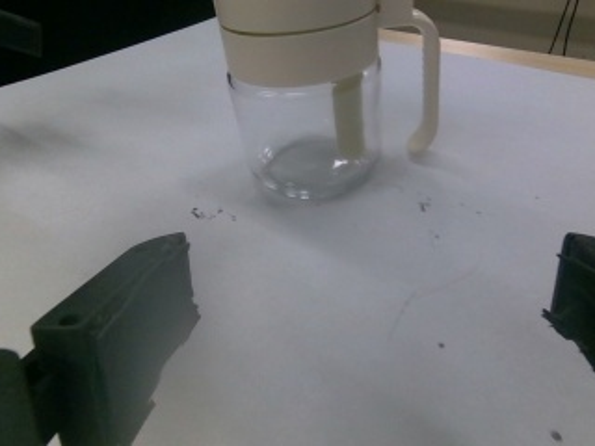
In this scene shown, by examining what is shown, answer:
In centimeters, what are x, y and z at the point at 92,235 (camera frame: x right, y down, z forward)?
(-11.8, 0.7, 24.4)

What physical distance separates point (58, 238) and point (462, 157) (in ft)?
0.81

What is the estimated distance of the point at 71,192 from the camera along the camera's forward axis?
282 millimetres

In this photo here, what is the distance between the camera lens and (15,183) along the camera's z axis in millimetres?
300

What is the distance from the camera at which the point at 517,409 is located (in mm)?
132

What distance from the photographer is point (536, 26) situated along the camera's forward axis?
1.18 m

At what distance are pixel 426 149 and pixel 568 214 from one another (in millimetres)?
95

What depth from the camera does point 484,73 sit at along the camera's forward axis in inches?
13.30

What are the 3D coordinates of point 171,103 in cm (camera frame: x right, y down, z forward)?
(-11.2, -10.8, 37.5)

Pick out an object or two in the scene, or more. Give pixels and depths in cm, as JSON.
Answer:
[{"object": "jar", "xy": [317, 101], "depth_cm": 19.8}]

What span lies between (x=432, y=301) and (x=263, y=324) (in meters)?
0.07

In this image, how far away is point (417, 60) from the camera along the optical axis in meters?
0.38

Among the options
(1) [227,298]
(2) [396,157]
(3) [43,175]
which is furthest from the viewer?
(3) [43,175]

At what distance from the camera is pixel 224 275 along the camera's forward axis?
0.20 m

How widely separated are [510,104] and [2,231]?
0.35m

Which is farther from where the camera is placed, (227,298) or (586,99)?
(586,99)

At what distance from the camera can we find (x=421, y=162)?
251 mm

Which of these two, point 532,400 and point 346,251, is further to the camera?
point 346,251
